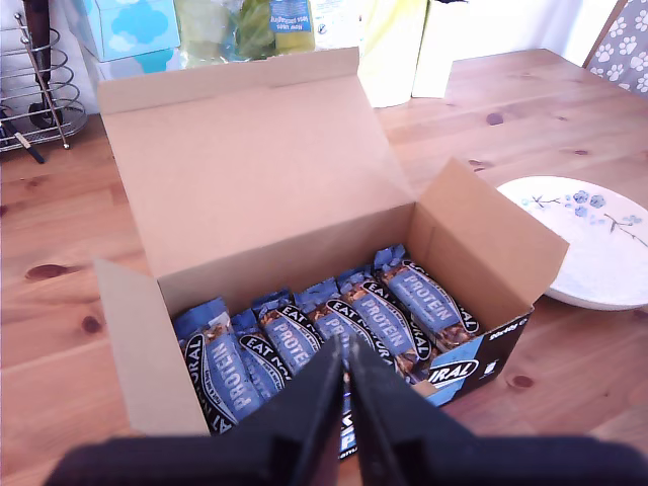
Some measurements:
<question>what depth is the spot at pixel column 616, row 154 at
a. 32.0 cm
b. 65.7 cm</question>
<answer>b</answer>
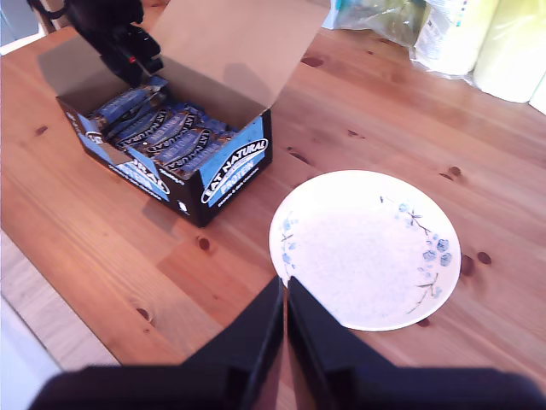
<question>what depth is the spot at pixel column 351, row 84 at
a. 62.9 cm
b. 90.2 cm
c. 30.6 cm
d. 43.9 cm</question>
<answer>a</answer>
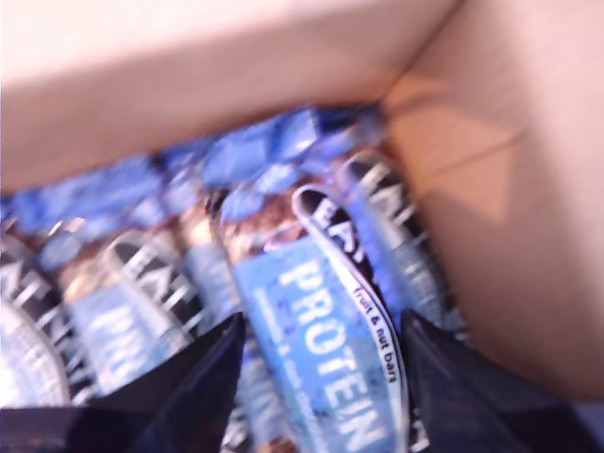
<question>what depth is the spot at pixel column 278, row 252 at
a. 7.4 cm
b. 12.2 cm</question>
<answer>b</answer>
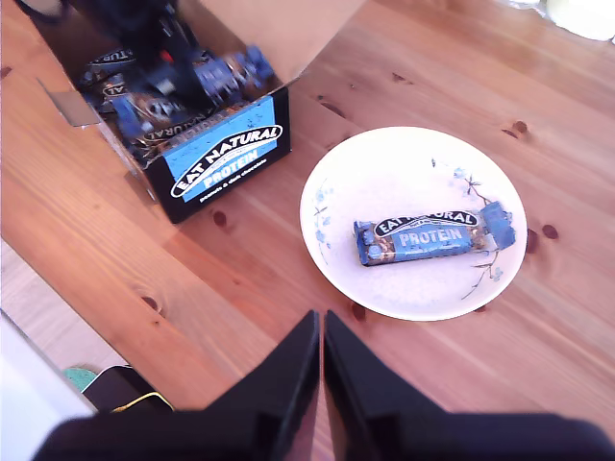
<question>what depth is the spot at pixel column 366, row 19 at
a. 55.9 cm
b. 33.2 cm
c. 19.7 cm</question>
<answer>a</answer>
